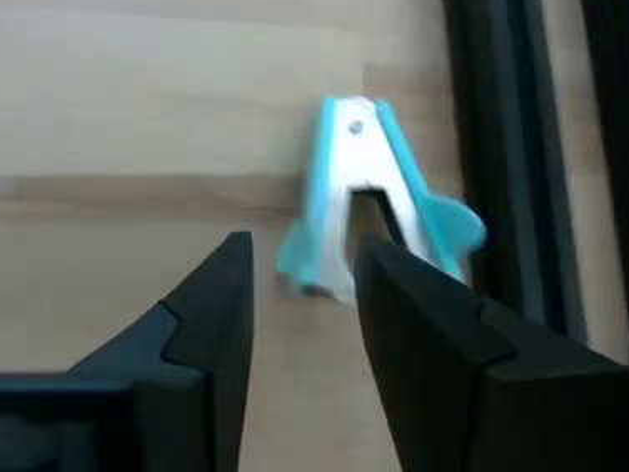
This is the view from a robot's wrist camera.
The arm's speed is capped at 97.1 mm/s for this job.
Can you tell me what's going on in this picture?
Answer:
Two dark gripper fingers point toward a slightly blurry teal and silver V-shaped tool lying on pale wood, with black rails along the right side.
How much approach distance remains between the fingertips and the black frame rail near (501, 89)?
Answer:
The axial distance from the jaws to the black frame rail near (501, 89) is 6.7 centimetres.
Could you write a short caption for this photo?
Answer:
A robot gripper reaches toward a teal and silver tool on a wooden surface.
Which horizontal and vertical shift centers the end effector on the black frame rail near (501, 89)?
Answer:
You point straight at the black frame rail near (501, 89) after moving 6.2 centimetres to the right and 2.0 centimetres up.
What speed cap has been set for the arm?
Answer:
The arm's speed is capped at 97.1 mm/s.
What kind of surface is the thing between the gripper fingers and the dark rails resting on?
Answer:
A light wooden surface
